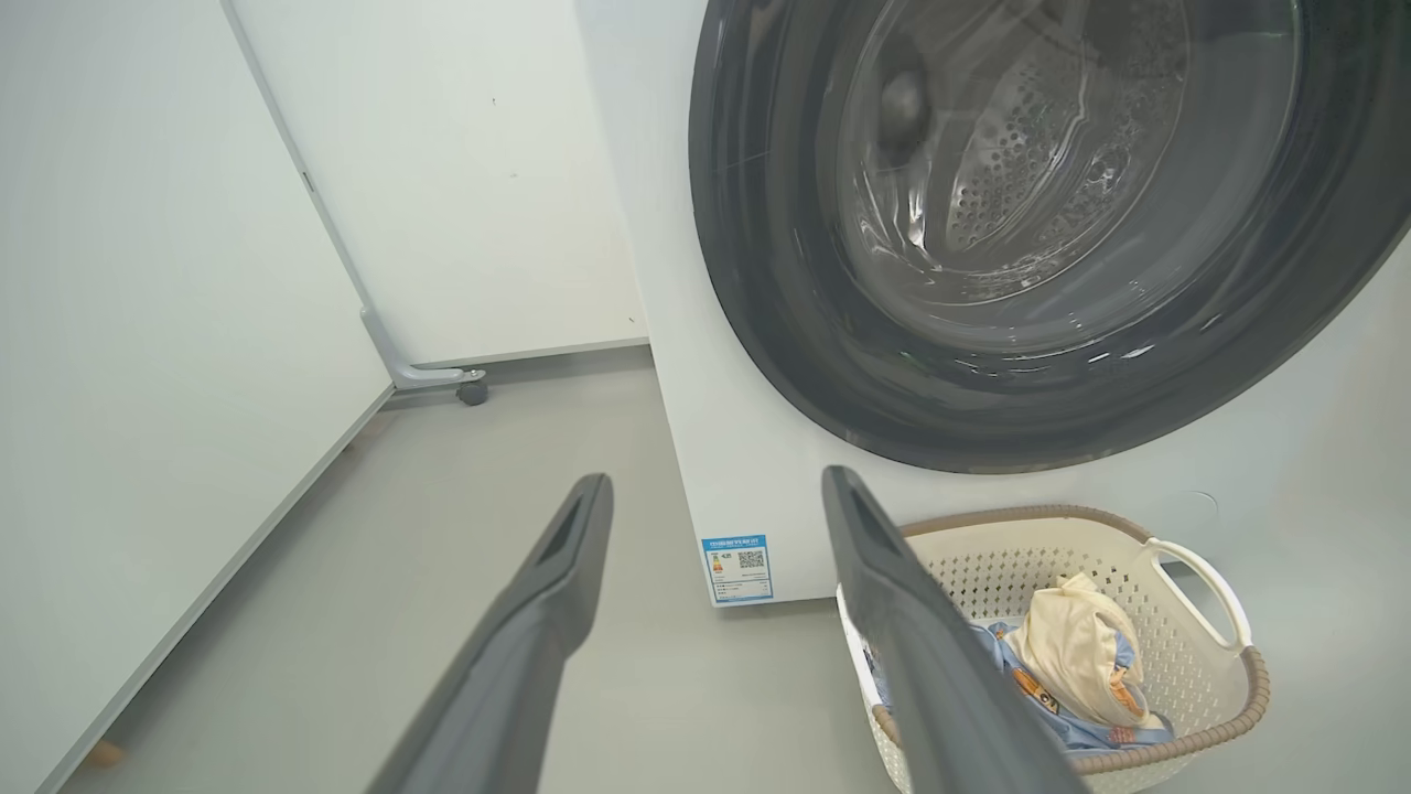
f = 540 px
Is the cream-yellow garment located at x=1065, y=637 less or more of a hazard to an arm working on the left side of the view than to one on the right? less
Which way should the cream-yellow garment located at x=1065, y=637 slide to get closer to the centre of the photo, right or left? left
